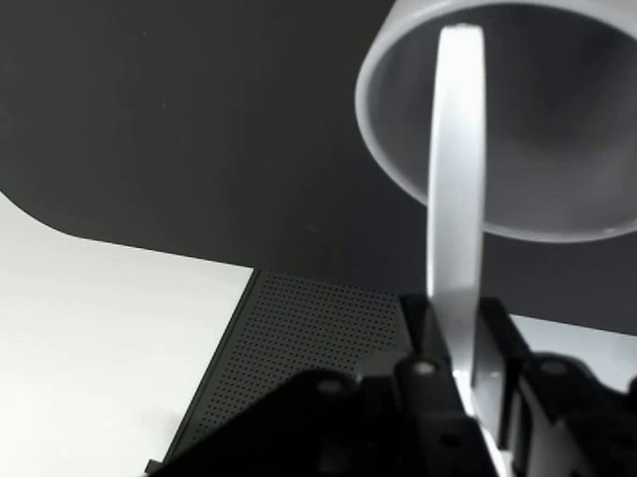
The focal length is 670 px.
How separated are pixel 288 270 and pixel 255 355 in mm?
459

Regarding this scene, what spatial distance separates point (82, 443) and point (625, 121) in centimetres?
111.7

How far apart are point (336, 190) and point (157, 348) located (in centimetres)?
81.2

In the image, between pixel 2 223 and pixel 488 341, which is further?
pixel 2 223

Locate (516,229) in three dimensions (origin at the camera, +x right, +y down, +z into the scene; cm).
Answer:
(5.8, -0.3, 19.6)

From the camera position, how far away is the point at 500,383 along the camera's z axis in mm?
139

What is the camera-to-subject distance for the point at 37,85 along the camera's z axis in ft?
1.575

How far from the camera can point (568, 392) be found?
0.388 ft

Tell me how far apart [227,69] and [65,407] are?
94.4 centimetres

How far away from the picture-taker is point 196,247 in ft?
2.029

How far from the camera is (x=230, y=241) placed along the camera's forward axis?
0.581m

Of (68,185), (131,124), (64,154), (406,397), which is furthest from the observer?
(68,185)

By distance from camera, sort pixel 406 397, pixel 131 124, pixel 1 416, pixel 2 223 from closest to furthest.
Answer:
pixel 406 397
pixel 131 124
pixel 1 416
pixel 2 223

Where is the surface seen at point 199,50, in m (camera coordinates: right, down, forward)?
(-0.067, -0.106, 0.383)

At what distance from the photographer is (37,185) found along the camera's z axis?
628mm

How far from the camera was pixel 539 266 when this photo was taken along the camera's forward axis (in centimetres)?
44.5

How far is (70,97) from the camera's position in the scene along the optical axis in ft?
1.567

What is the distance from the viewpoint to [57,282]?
1277mm

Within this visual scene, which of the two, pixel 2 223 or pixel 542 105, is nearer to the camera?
pixel 542 105

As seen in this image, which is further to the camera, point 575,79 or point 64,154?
point 64,154

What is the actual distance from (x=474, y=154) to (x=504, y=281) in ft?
1.136

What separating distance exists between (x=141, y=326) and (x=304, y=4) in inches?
37.98

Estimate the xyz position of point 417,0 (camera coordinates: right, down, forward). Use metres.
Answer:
(0.022, -0.052, 0.147)
